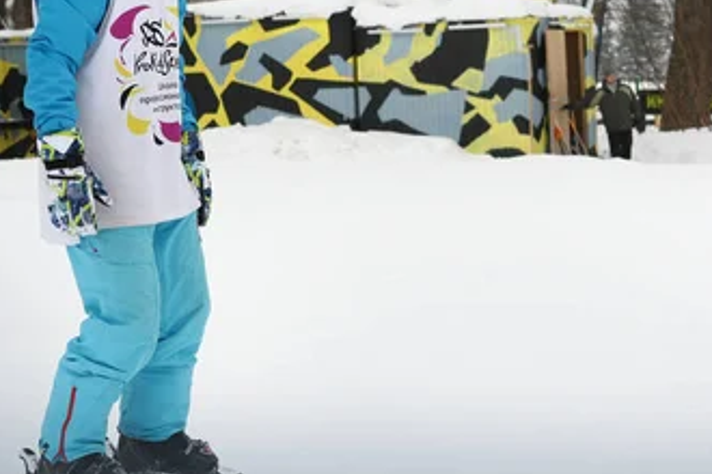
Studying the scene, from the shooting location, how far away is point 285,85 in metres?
19.2

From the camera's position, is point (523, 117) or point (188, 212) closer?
point (188, 212)

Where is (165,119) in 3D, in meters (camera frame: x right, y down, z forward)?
(-0.57, -0.35, 3.97)

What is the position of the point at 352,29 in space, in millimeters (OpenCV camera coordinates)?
(-48, -2993, 18865)

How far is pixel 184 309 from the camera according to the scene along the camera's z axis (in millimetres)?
4128

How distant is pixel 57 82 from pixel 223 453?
1595mm

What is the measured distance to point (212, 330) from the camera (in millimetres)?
6983

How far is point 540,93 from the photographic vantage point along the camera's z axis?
1841 centimetres

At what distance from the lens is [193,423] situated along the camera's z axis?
514cm

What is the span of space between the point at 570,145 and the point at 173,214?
15.9 meters

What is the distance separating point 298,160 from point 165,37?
12440 millimetres

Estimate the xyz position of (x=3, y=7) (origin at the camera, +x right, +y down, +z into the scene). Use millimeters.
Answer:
(-8059, -5274, 30631)

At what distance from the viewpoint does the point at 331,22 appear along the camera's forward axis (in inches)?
744

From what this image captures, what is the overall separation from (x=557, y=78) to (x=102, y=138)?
50.3ft

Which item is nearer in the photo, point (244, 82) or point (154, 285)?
point (154, 285)

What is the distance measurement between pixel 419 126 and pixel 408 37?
4.17 feet

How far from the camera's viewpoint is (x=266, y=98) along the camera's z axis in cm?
1932

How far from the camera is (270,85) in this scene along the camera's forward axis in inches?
759

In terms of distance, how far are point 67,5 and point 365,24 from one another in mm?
15351

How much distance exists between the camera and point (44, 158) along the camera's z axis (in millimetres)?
3672

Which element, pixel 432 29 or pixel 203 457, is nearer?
pixel 203 457
